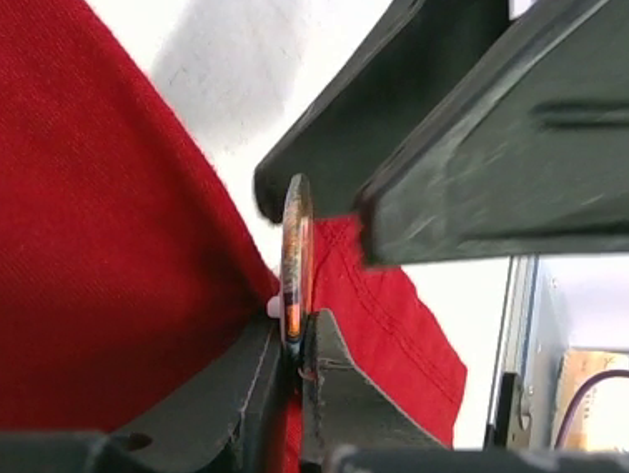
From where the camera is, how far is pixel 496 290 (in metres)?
0.482

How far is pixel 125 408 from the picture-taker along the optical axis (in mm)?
133

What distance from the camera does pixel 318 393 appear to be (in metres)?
0.092

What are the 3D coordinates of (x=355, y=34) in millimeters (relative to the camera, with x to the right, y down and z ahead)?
(18, -89, 288)

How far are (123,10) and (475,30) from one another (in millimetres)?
88

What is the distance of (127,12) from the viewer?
166mm

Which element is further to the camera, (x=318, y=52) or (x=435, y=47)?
(x=318, y=52)

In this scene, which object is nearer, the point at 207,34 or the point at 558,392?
the point at 207,34

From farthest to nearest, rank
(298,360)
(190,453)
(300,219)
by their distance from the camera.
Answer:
(300,219), (298,360), (190,453)

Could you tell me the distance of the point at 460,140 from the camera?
4.15 inches

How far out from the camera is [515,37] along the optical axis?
4.36 inches

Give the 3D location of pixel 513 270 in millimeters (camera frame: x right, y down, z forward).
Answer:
(163, 28, 537)

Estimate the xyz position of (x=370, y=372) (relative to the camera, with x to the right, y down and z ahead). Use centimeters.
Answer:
(2.3, 5.6, 26.8)

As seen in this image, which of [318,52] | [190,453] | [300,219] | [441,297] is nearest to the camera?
[190,453]

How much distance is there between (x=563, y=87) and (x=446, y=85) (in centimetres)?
5.4

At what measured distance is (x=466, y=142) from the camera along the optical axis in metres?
0.106

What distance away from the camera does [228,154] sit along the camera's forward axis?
0.201m

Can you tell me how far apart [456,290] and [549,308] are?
0.994ft

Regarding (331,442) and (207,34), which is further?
(207,34)

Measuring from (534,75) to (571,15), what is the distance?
0.011 m

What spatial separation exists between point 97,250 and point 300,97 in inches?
5.20

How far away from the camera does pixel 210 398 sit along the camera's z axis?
0.293ft

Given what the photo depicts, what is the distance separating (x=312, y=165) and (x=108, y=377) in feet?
0.208
